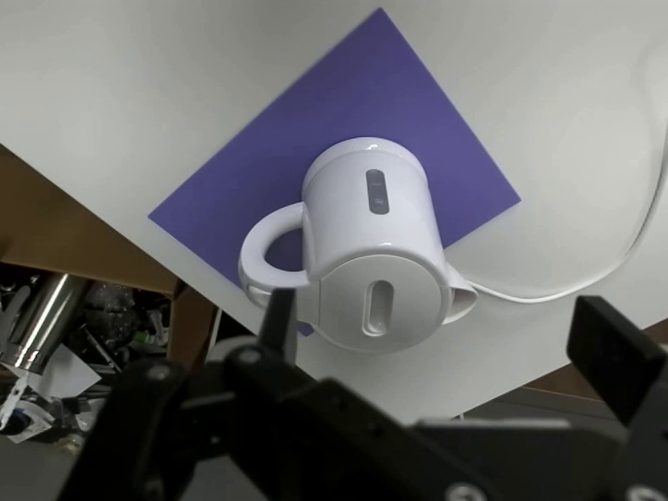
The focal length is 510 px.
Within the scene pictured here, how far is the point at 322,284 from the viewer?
399 millimetres

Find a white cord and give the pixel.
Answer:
(532, 300)

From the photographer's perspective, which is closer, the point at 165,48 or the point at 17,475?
the point at 165,48

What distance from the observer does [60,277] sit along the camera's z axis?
3.075 feet

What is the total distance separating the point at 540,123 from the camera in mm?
518

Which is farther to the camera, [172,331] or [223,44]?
[172,331]

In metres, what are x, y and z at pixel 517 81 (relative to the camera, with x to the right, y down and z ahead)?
(0.177, -0.163, 0.493)

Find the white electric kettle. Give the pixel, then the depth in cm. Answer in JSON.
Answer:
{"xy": [372, 240], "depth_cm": 38.5}

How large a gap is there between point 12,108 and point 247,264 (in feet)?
0.93

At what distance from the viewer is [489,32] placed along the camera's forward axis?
18.35 inches

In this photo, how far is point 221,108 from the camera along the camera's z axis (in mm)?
496

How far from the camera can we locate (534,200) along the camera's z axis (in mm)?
573

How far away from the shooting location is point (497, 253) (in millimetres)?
614

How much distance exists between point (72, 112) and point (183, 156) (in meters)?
0.11

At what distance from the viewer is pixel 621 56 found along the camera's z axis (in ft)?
1.58

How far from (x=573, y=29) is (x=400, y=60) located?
0.521ft

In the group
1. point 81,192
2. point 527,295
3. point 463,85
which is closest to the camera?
point 463,85

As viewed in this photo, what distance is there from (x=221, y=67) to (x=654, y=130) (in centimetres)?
44.1

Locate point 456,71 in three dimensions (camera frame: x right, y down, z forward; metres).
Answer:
(0.116, -0.171, 0.486)
